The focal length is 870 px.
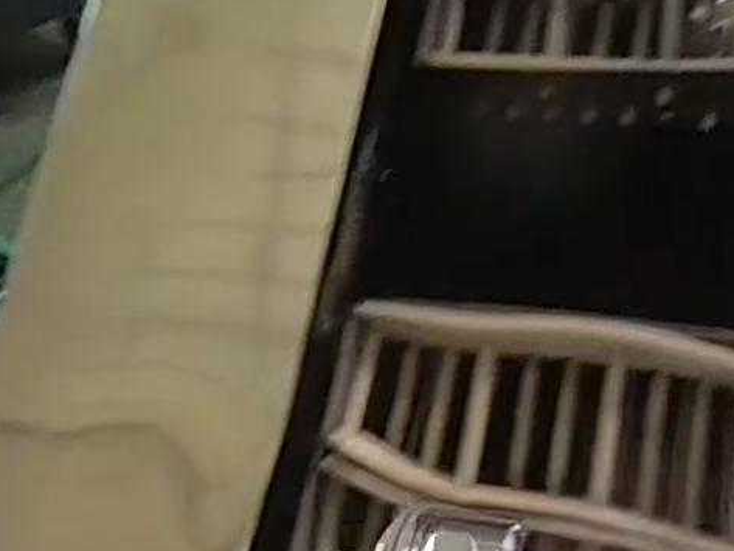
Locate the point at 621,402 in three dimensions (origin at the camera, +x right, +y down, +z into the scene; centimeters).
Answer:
(15.7, 7.8, 51.0)

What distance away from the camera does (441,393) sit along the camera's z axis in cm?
58.1

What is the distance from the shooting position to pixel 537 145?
627 millimetres

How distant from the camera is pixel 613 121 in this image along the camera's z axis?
1.985 feet

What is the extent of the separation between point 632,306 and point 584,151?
0.406ft

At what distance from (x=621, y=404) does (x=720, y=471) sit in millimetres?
71

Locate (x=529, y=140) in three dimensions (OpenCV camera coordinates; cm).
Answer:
(12.2, -9.9, 62.8)

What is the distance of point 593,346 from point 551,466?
0.08m

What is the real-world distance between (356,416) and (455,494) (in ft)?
0.28

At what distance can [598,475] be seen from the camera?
1.605ft

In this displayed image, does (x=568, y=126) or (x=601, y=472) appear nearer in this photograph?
(x=601, y=472)

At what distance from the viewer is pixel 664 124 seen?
59.2 centimetres

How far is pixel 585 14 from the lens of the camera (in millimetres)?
626

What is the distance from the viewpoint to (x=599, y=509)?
46.6cm

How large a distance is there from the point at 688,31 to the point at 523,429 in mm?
290

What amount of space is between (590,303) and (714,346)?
16.7 centimetres

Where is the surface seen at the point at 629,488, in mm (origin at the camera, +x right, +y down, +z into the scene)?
(163, 131, 510)

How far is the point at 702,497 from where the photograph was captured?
487 mm

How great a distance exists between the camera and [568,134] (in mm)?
618

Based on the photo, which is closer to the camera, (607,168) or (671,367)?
(671,367)
